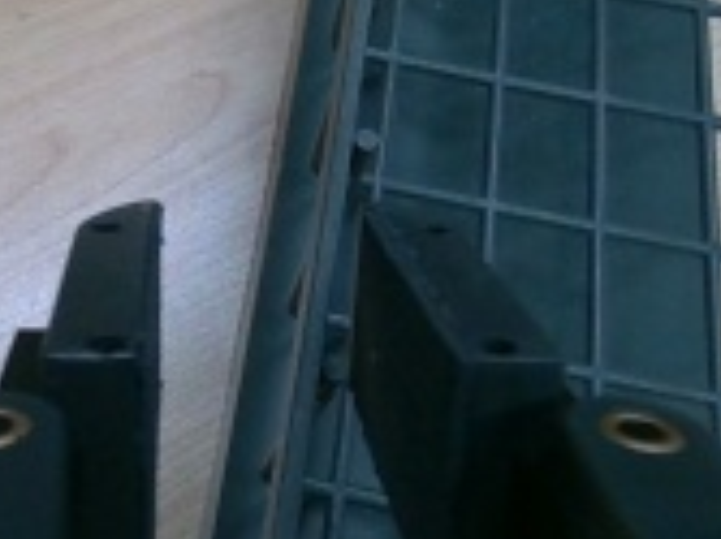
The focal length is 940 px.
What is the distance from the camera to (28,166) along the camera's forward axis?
20.3cm

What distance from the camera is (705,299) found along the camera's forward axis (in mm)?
221

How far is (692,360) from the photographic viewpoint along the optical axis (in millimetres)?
216

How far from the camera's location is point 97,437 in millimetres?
79

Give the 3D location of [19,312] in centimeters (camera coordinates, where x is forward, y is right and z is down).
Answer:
(19.0, -7.2, 0.9)

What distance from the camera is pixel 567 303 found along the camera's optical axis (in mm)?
215

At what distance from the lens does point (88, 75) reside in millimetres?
215

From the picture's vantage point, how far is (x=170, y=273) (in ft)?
0.662

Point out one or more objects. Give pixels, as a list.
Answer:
- mesh floor [593, 101]

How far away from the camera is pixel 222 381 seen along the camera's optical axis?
19.7cm
